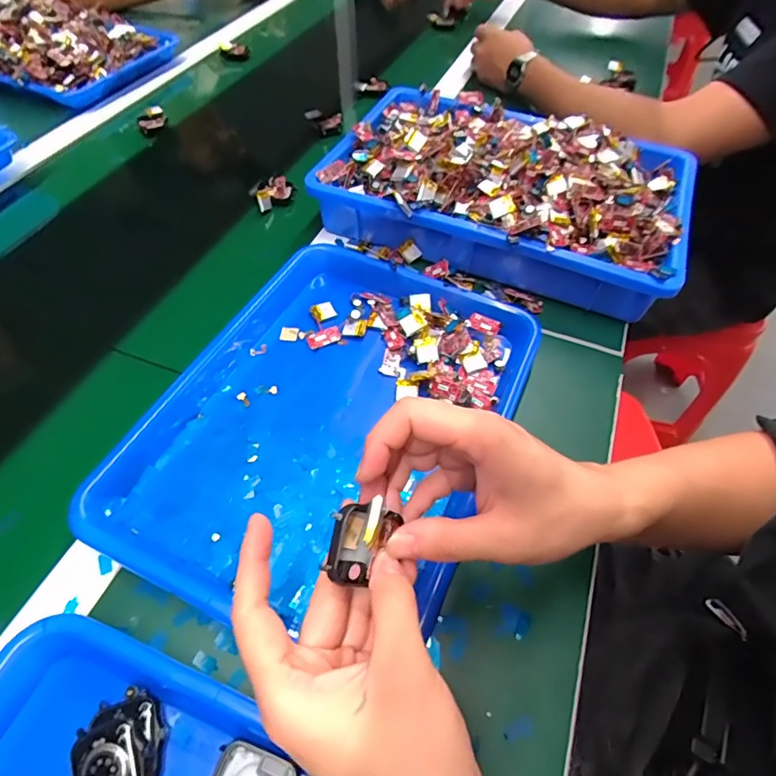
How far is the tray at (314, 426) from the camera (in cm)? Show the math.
Edges: (153, 584), (452, 289)
Real span ≈ 33.7 cm
Apparent span = √((452 - 153)² + (584 - 289)²) = 420 px
Focal length ≈ 480 px
Distance = focal length × real span / apparent span = 480 × 33.7 / 420 = 38.5 cm
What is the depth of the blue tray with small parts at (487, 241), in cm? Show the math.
Edges: (309, 170), (684, 283)
Real span ≈ 42.8 cm
Apparent span = √((684 - 309)² + (283 - 170)²) = 392 px
Distance = focal length × real span / apparent span = 480 × 42.8 / 392 = 52.4 cm
